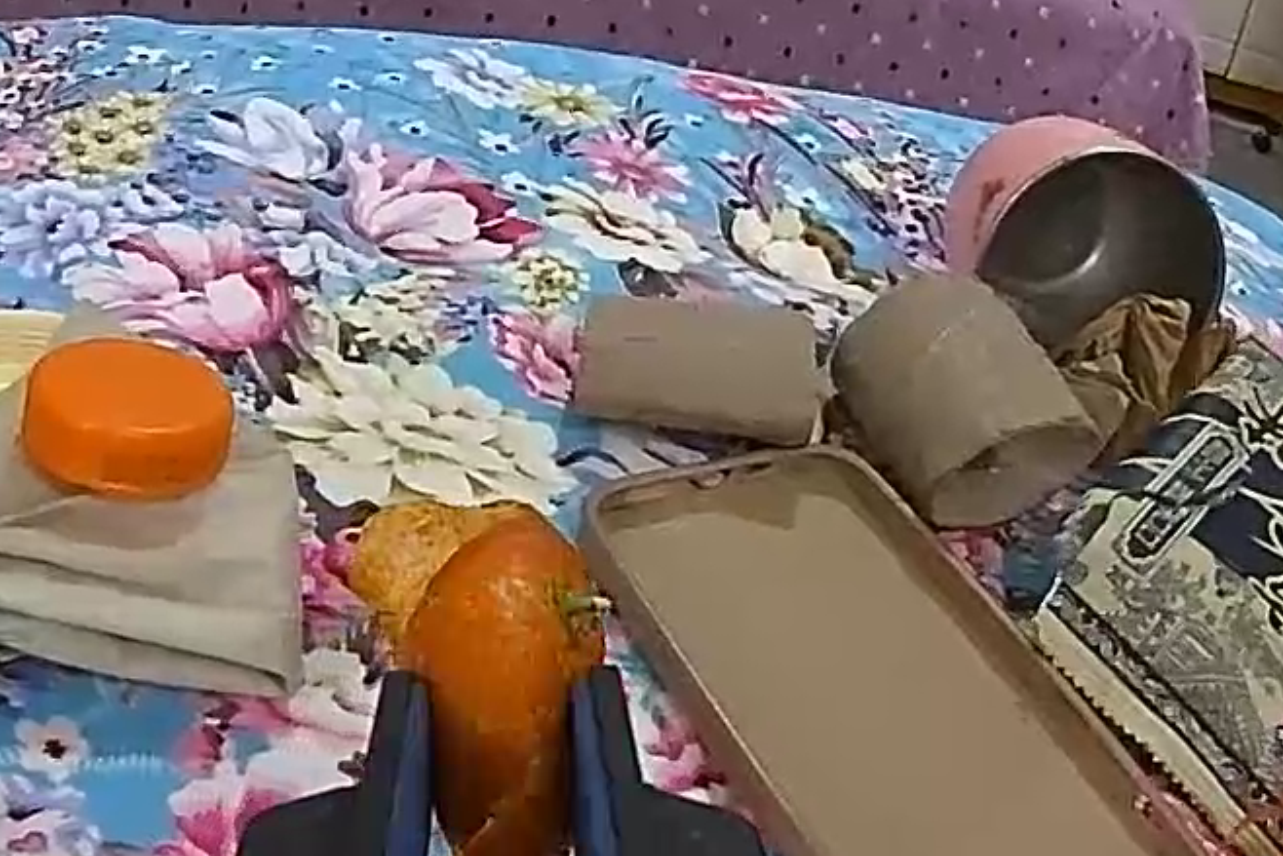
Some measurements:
Which half of the picture would contain the orange lid, right or left, after a flip that keeps the top and bottom edges where they are?
(1) right
(2) left
Answer:
1
If I pad the canvas so the orange lid ends up centred, which side needs no padding, left or right?
(1) left
(2) right
Answer:
2
